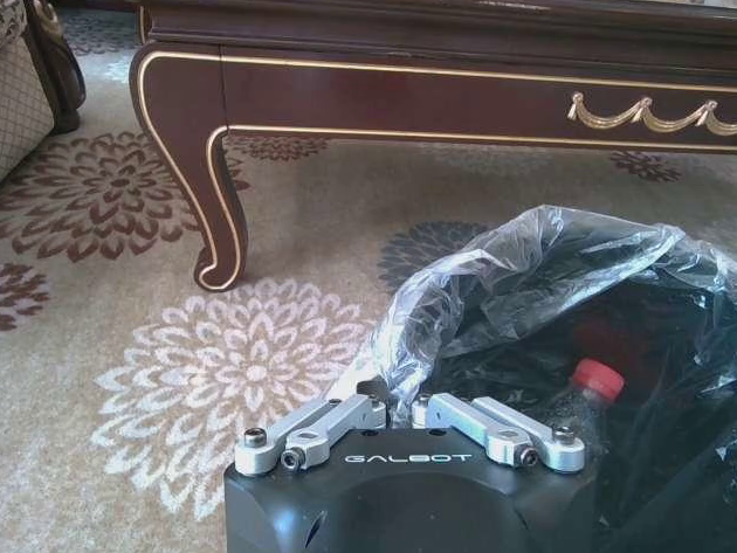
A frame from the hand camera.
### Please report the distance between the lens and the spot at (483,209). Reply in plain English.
Seen from the camera, the spot at (483,209) lies at a depth of 1.161 m.

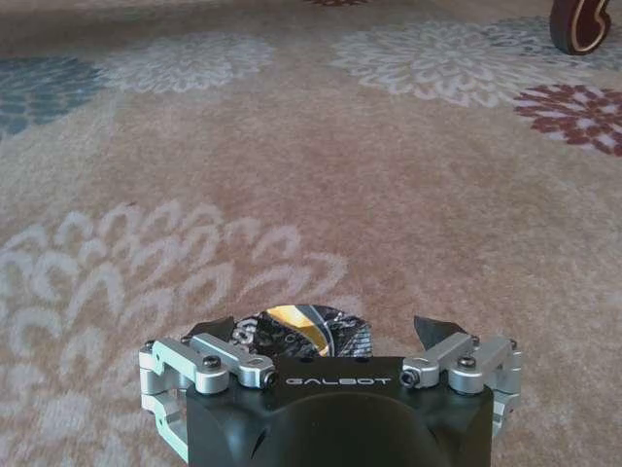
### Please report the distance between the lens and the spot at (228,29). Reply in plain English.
Seen from the camera, the spot at (228,29) lies at a depth of 0.862 m.

